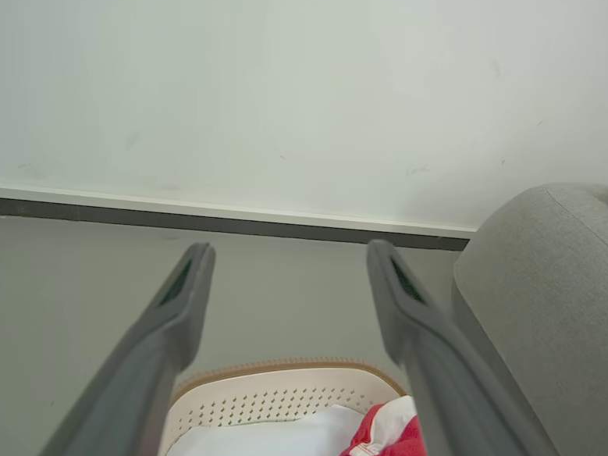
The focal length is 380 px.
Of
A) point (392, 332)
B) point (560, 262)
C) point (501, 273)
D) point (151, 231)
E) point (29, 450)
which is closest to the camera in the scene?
point (392, 332)

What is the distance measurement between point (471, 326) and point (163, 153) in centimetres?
63.4

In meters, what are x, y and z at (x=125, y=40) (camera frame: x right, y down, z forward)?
(-0.279, -0.295, 0.571)

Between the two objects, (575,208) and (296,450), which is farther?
(575,208)

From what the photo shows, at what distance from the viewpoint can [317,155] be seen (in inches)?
30.09

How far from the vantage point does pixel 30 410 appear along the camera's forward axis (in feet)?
1.524

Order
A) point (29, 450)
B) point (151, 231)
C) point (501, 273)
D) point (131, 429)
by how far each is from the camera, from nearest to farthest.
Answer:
point (131, 429)
point (29, 450)
point (501, 273)
point (151, 231)

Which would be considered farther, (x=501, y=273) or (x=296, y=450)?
(x=501, y=273)

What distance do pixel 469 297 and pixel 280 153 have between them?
433mm

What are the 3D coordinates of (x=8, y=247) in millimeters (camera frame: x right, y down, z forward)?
(-540, 37, 654)

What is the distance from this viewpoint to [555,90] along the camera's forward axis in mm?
767

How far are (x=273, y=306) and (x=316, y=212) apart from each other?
24.5 centimetres

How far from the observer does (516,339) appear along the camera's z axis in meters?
0.579

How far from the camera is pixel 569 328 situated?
0.505 m

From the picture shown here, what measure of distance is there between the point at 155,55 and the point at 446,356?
65.9 centimetres

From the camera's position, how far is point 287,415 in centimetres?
49.6

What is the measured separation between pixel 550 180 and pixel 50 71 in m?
1.045

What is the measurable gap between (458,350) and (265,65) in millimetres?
647

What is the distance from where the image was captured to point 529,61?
0.719m

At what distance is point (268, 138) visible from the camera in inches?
28.38

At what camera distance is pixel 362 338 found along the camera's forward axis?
70.5 cm

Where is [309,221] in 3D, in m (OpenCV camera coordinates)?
(0.012, -0.015, 0.850)

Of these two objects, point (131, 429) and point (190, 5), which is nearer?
point (131, 429)
